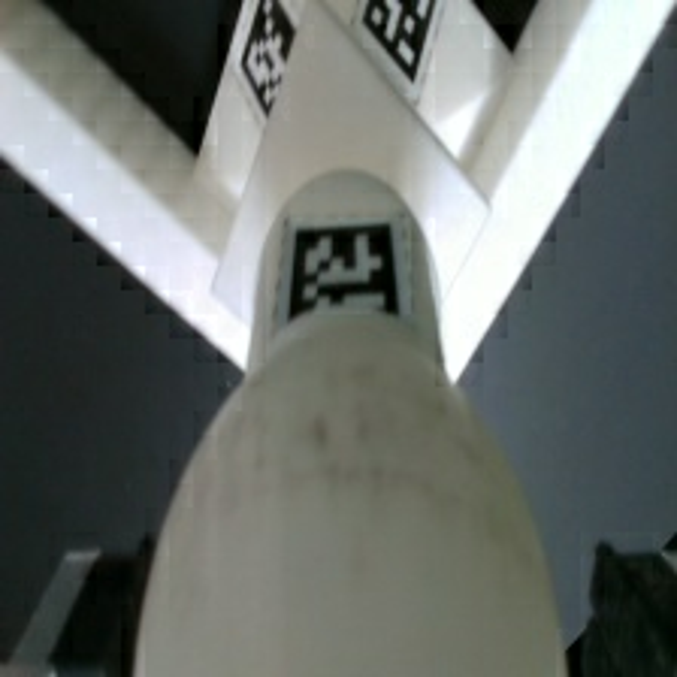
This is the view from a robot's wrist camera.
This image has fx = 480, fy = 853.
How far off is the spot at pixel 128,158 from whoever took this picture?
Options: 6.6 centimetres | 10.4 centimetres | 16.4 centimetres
16.4 centimetres
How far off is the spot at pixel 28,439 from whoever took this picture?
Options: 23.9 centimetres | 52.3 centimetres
23.9 centimetres
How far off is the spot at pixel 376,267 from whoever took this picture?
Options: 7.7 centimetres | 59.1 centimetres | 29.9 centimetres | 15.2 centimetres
7.7 centimetres
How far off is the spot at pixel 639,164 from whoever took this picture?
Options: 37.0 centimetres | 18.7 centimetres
18.7 centimetres
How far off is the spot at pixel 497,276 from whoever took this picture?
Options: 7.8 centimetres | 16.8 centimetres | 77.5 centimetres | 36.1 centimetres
16.8 centimetres
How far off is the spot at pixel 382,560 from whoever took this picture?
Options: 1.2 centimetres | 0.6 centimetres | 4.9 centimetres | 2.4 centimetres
4.9 centimetres
